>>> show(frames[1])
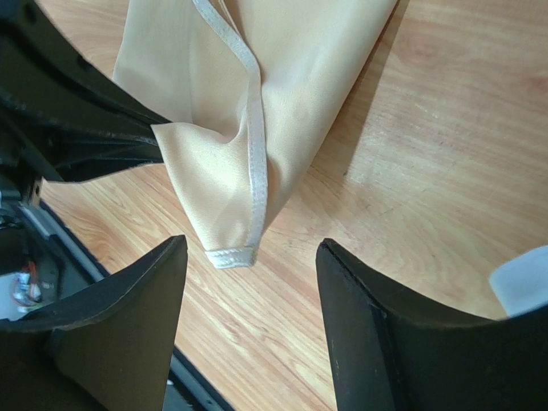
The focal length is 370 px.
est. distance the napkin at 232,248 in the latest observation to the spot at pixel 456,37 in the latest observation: 129 millimeters
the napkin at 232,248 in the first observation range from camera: 165 millimeters
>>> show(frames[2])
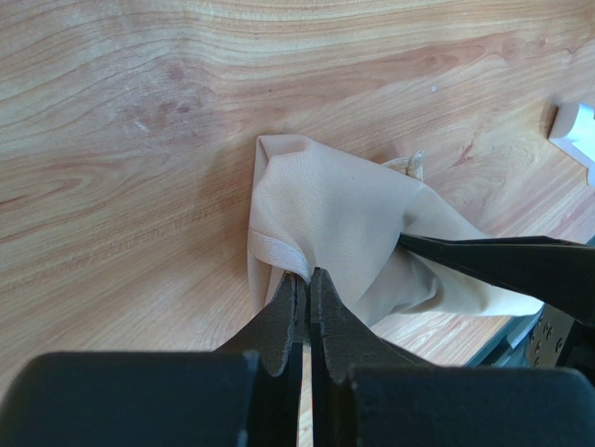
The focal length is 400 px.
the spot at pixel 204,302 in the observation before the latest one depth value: 275 millimeters
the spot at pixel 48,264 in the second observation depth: 125 millimeters
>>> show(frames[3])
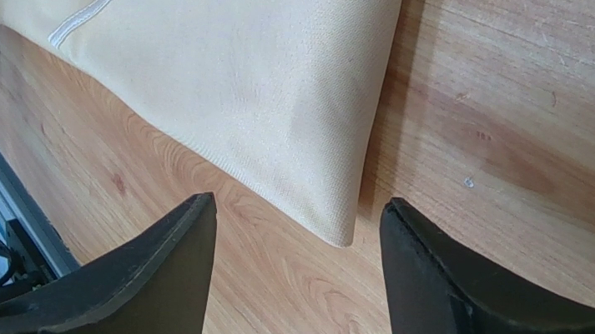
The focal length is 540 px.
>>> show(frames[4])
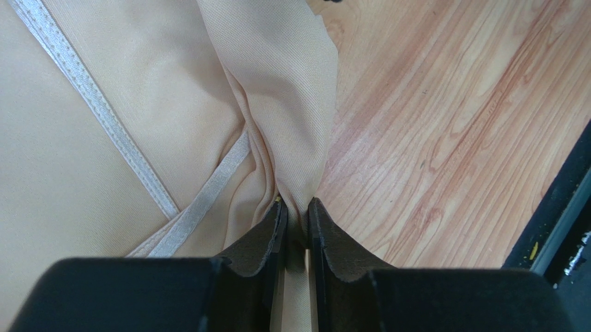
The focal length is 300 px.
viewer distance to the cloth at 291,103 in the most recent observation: 120 millimeters
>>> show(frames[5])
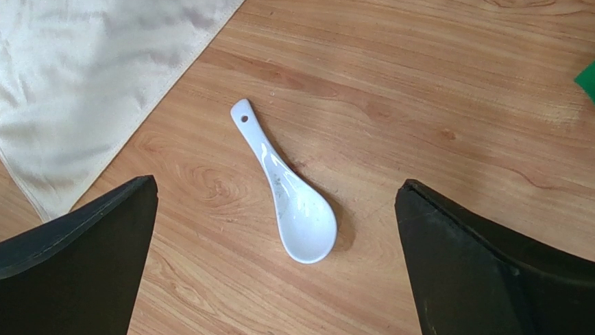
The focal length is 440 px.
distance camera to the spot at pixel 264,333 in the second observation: 86 millimeters
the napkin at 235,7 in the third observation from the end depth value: 228 millimeters
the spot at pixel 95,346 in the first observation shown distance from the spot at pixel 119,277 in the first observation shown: 37 millimeters
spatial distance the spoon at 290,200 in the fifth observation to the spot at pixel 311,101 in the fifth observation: 75 millimeters
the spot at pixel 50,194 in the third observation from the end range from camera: 457 millimeters
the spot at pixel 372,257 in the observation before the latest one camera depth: 80 millimeters
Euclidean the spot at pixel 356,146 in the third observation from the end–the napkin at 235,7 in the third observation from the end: 87 millimeters
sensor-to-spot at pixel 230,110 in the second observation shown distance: 148 millimeters
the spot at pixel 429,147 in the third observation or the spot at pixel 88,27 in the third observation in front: The spot at pixel 429,147 in the third observation
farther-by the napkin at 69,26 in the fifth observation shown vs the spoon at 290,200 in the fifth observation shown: 95 millimeters
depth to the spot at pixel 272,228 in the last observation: 340 millimeters
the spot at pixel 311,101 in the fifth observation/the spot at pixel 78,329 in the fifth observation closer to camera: The spot at pixel 78,329 in the fifth observation
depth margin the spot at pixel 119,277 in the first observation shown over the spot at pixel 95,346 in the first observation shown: 35 millimeters
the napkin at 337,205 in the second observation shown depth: 171 millimeters
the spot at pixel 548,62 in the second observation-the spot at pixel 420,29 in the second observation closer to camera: The spot at pixel 420,29 in the second observation
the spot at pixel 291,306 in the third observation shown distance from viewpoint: 247 millimeters
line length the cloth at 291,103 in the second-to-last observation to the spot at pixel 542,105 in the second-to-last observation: 170 millimeters
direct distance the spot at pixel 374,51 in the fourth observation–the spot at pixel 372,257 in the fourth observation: 126 millimeters
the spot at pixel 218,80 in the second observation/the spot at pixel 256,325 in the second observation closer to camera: The spot at pixel 256,325 in the second observation
